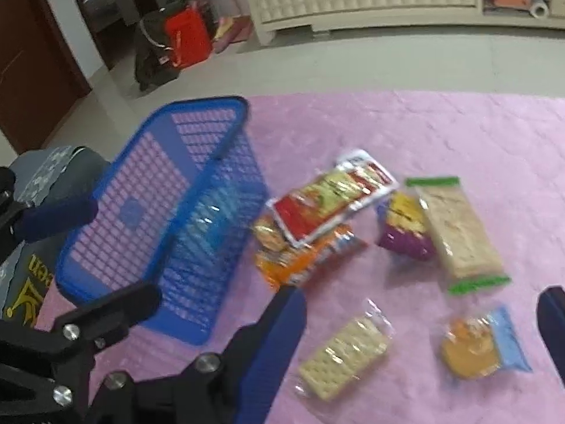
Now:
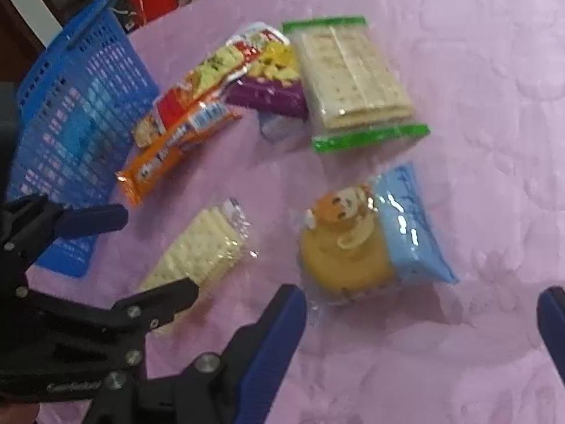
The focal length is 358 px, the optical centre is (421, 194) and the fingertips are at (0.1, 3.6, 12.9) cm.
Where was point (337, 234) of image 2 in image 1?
[468, 345]
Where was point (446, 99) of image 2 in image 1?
[518, 256]
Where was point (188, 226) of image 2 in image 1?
[342, 327]
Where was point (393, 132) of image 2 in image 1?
[491, 280]
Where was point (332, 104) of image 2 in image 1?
[457, 260]
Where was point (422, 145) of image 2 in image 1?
[506, 288]
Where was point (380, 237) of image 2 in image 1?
[496, 349]
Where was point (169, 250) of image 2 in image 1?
[328, 344]
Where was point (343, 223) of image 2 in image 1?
[472, 339]
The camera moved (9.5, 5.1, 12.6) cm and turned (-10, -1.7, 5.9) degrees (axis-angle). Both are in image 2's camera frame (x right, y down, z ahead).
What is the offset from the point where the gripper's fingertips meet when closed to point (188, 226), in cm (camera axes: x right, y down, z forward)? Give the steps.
Match in image 1: (342, 327)
Lens distortion: too large to triangulate
Estimated depth ~ 18.6 cm
Right of the camera ~ -14.4 cm
Down from the camera ~ 2.0 cm
Offset = (right, down, depth) - fingertips = (-14.4, 2.0, 18.6) - (0.1, 3.6, 12.9) = (-14.5, -1.6, 5.7) cm
Between the fingers? no
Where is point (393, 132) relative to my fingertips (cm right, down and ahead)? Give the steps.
Match in image 1: (491, 280)
Lens distortion: small
Without the rotation = (491, 280) rotated by (10, 1.7, -5.9) degrees = (505, 208)
Disparity in x = 505 - 393 = 112 px
Pixels from centre = 505 - 421 = 84 px
Depth = (focal length * move right - pixels from centre * move ahead) / disparity = (358 * 9.5 - 84 * 12.6) / 112 = (3401 - 1058.4) / 112 = 2342.6 / 112 = 20.9 cm
Right of the camera = (x - centre x) * depth / focal length = (393 - 421) * 20.9 / 358 = -1.6 cm
Down from the camera = (y - centre y) * depth / focal length = (132 - 194) * 20.9 / 358 = -3.6 cm
Offset = (right, down, depth) - fingertips = (-1.6, -3.6, 20.9) - (0.1, 3.6, 12.9) = (-1.7, -7.2, 8.0) cm
Between the fingers? no
